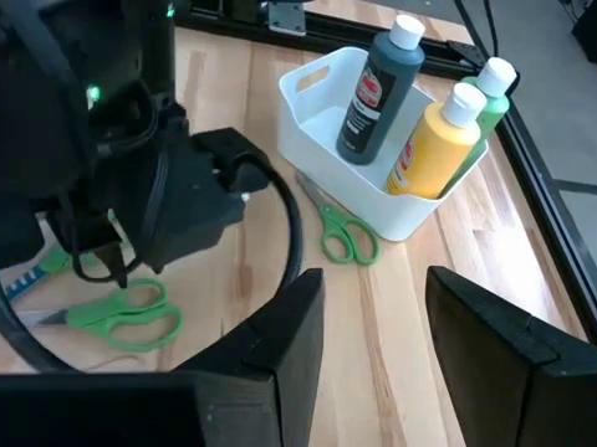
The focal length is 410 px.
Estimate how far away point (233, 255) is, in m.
0.36
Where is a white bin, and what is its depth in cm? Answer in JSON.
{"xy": [312, 112], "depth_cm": 47.4}
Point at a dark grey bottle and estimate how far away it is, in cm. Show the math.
Pixel: (394, 60)
Endpoints: (359, 79), (402, 100)
Span in pixels = sqrt((402 - 359)^2 + (100 - 79)^2) = 48 px
Real span: about 4.5 cm
Distance from the camera = focal length * real span / span in pixels = 410 * 4.5 / 48 = 38.4 cm
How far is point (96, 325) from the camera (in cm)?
29.4
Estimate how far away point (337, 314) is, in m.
0.35
